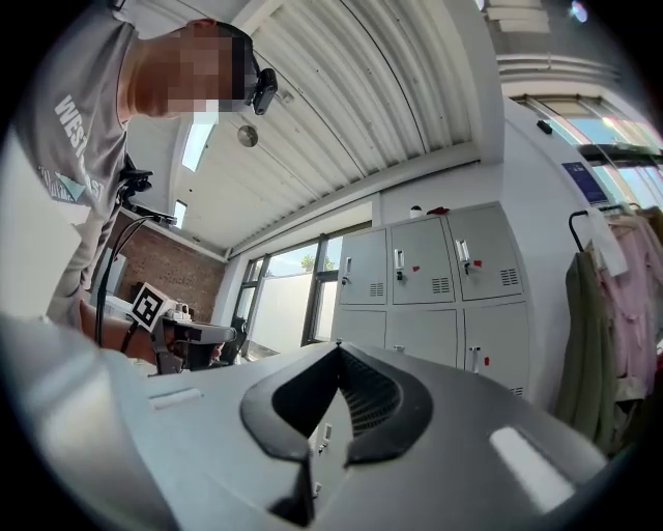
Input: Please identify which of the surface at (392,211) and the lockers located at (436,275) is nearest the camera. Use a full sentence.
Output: Between the lockers located at (436,275) and the surface at (392,211), the nearer to the camera turns out to be the lockers located at (436,275).
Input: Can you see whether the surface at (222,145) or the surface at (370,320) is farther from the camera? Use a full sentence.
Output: Looking at the surface at (222,145) and the surface at (370,320), the one further back is the surface at (222,145).
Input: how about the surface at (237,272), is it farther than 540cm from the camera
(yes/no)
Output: no
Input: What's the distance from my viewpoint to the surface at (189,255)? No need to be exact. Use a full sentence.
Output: Relative to the camera, the surface at (189,255) sits at a depth of 375cm.
